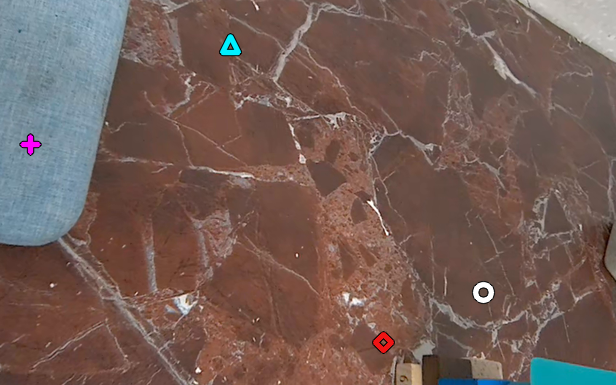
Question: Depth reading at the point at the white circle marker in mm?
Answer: 396

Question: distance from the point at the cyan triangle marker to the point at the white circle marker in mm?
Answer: 262

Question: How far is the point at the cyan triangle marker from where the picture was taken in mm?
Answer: 326

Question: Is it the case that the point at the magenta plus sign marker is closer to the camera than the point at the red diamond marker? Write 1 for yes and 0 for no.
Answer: 1

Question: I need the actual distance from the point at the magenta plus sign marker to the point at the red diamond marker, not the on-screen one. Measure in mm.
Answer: 236

